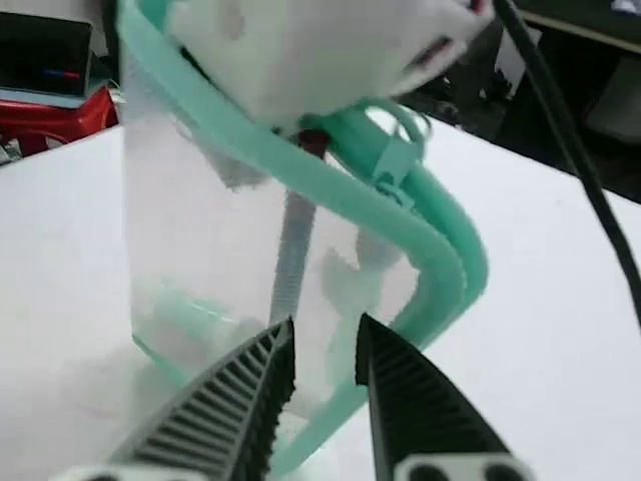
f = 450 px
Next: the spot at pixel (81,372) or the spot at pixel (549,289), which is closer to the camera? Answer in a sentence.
When the spot at pixel (81,372) and the spot at pixel (549,289) are compared by distance to the camera, the closer is the spot at pixel (81,372).
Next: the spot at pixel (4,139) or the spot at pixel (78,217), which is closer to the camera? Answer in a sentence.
When the spot at pixel (4,139) and the spot at pixel (78,217) are compared by distance to the camera, the closer is the spot at pixel (78,217).
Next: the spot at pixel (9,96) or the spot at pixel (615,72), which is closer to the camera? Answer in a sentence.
When the spot at pixel (9,96) and the spot at pixel (615,72) are compared by distance to the camera, the closer is the spot at pixel (9,96).
